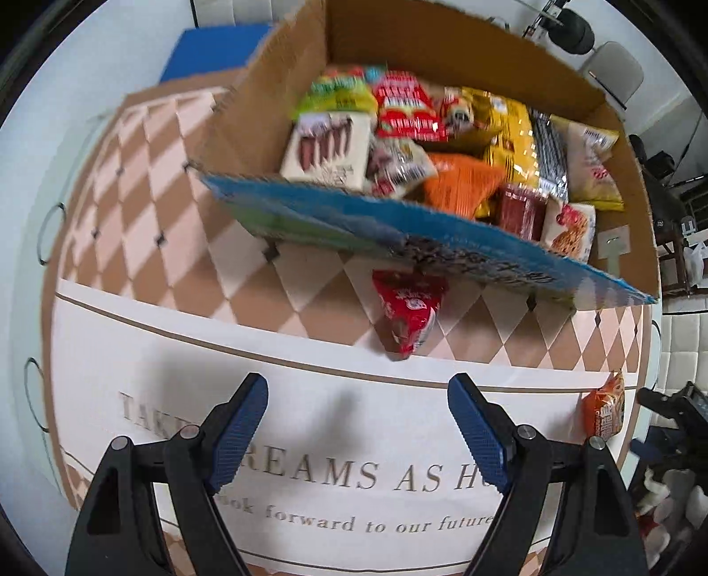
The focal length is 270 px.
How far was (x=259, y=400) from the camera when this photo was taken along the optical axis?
10.3cm

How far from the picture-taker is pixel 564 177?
0.192 meters

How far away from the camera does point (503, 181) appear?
0.193 m

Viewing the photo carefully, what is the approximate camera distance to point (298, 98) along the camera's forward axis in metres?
0.199

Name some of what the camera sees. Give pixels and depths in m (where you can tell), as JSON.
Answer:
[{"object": "blue cushion", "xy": [213, 48]}, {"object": "cardboard box", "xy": [284, 52]}, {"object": "red snack packet", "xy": [410, 310], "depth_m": 0.169}]

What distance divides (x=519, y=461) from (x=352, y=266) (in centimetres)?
17.8

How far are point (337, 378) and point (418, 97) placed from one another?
0.265 meters

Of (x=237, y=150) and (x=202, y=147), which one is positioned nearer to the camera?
(x=202, y=147)

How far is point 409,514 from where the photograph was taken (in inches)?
7.14

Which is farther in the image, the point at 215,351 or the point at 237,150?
the point at 215,351

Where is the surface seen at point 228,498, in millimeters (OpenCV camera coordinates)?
(-116, 190, 174)

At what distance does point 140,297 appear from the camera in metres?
0.199

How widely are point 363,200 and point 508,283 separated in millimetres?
150

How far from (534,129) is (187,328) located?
0.380 meters

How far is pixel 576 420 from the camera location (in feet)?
0.664

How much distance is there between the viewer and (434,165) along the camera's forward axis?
7.61 inches

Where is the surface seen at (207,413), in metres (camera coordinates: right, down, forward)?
(-0.123, 0.103, 0.188)

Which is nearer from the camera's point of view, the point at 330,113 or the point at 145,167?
the point at 330,113
